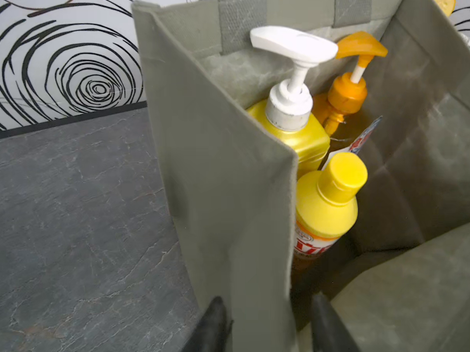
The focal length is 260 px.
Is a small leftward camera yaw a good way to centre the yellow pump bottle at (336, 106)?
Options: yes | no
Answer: no
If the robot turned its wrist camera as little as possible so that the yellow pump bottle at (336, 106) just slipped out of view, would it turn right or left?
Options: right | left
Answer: left
